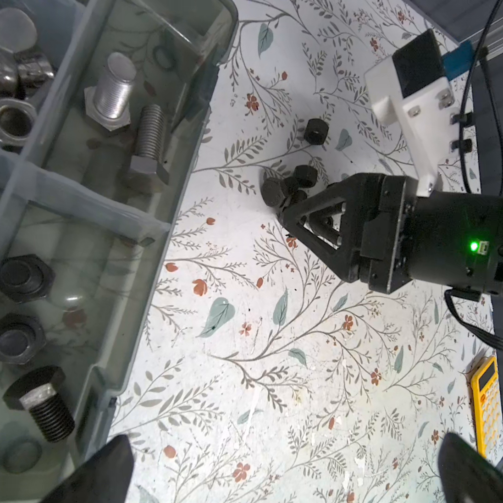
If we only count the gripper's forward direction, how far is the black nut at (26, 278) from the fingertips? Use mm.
I'd say 74 mm.
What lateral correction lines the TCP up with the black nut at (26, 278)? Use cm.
Maybe 12.4 cm left.
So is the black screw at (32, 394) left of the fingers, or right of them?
Left for the black screw at (32, 394).
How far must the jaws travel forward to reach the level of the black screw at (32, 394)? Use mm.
47 mm ahead.
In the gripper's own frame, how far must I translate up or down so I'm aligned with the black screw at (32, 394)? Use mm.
The gripper should go 25 mm down.
